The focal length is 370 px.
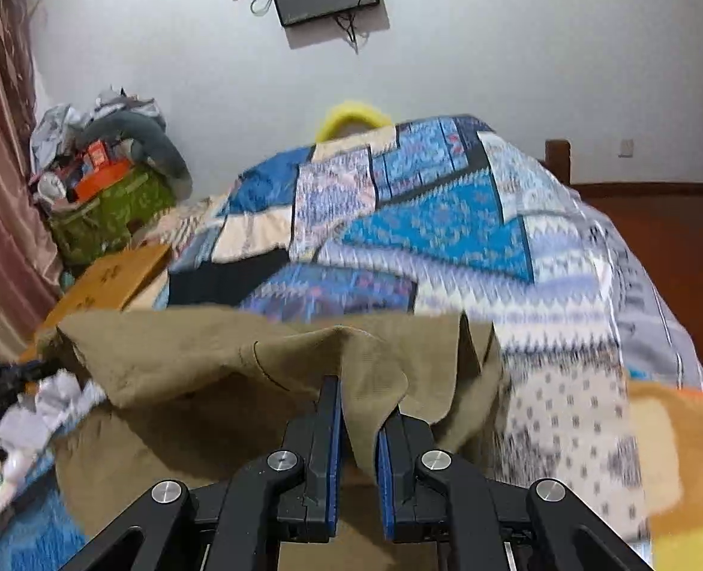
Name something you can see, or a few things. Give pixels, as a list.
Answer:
- pants (218, 357)

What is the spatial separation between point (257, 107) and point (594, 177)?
1.604 metres

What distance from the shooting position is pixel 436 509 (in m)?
0.067

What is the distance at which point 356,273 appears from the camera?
0.421m

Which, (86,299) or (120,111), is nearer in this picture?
(86,299)

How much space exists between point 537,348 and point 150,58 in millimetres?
1935

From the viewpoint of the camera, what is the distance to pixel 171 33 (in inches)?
50.14

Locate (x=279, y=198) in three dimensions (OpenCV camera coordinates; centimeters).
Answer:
(-15.3, -18.6, 77.0)

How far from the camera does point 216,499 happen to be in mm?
68

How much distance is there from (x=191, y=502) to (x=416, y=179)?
685 millimetres

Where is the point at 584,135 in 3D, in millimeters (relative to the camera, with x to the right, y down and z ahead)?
(1049, -689, 1337)

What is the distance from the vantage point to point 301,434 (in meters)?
0.091

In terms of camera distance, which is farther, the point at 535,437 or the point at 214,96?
the point at 214,96

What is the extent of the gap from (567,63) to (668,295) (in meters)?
1.009

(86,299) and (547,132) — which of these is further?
(547,132)

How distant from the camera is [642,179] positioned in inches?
54.55

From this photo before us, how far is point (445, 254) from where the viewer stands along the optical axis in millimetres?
454

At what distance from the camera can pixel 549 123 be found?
134.6 centimetres
